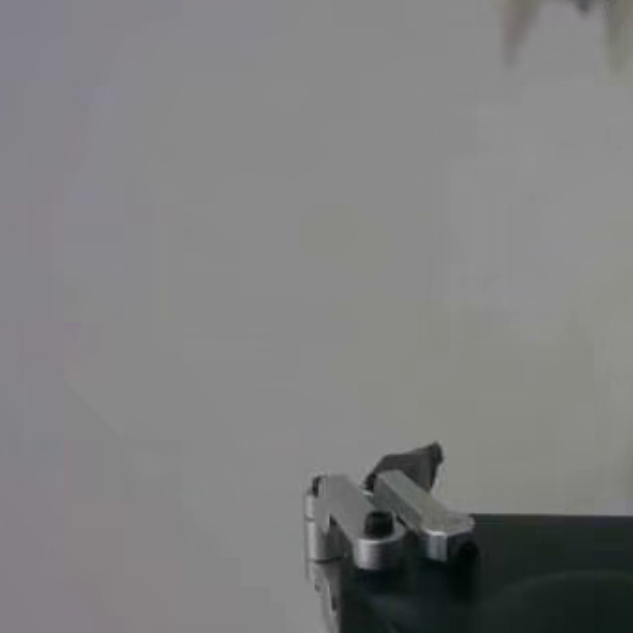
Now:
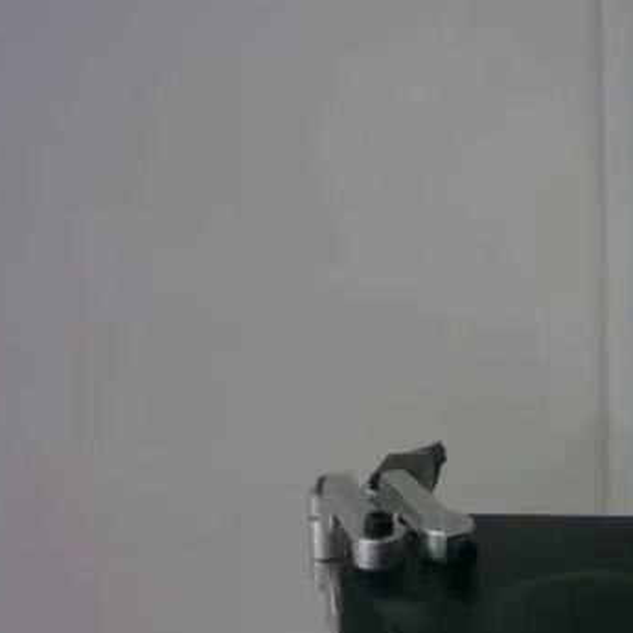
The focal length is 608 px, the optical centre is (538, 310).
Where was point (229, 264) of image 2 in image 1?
[363, 269]
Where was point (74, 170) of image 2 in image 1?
[258, 179]
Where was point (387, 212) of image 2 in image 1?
[493, 246]
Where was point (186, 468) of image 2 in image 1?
[306, 425]
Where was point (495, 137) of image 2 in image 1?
[590, 196]
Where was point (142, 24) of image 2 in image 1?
[326, 71]
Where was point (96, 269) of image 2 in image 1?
[262, 259]
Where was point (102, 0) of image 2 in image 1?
[299, 49]
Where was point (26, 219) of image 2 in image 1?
[218, 213]
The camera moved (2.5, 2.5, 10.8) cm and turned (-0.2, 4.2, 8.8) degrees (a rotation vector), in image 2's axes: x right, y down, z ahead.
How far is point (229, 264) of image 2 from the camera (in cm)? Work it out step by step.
Same point in image 1: (363, 269)
Lens distortion: small
With the camera's turn undone = (363, 269) rotated by (0.2, -4.2, -8.8) degrees = (309, 297)
Disparity in x = 309 - 229 = 80 px
Pixels from centre = 309 - 538 = -229 px
Depth = (focal length * move right - pixels from centre * move ahead) / disparity = (608 * 2.5 - (-229) * 10.8) / 80 = (1520 - (-2473.2)) / 80 = 3993.2 / 80 = 49.9 cm
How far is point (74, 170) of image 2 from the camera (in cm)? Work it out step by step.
Same point in image 1: (258, 179)
Lens distortion: too large to triangulate
Depth: about 47.7 cm
